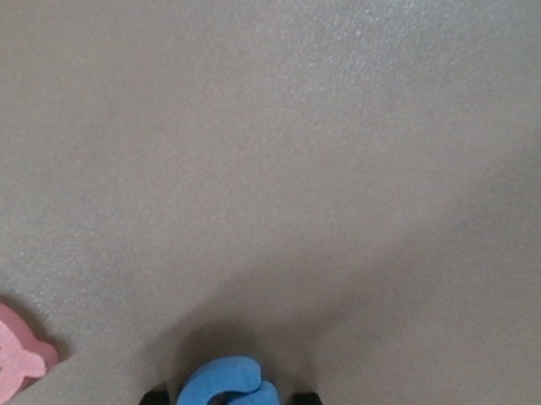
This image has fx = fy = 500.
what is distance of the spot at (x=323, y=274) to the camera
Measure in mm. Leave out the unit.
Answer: 149
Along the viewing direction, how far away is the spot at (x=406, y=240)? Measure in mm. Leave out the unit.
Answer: 148
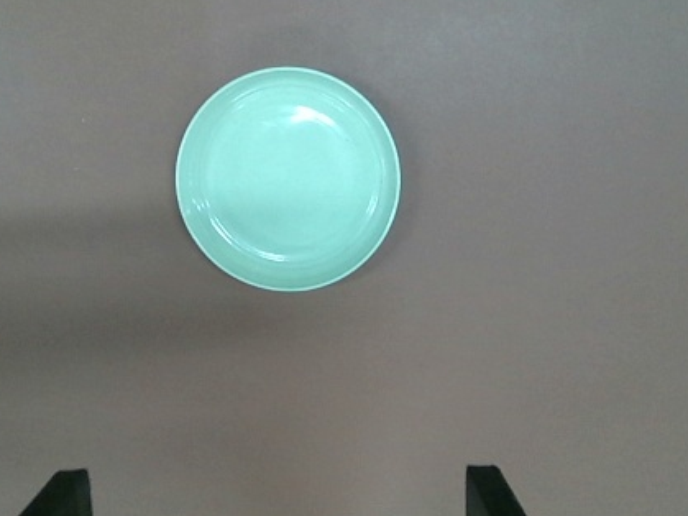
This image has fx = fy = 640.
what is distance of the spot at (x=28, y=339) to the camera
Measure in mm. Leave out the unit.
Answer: 614
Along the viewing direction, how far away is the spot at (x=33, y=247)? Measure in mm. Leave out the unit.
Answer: 593
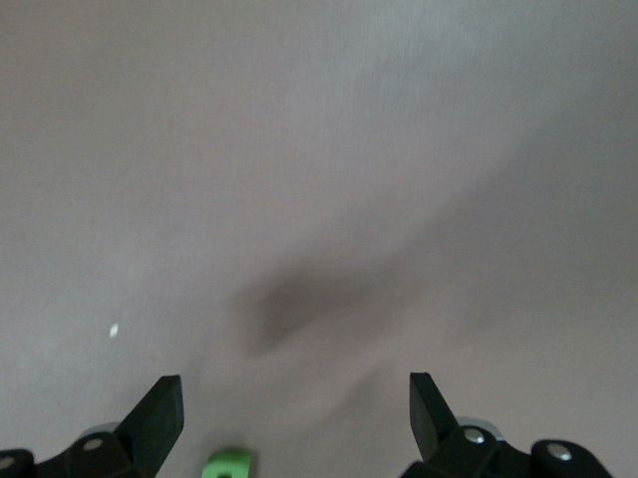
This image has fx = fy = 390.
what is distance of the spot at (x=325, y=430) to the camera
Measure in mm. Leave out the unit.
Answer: 194
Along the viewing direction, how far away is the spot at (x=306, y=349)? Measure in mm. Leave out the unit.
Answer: 188
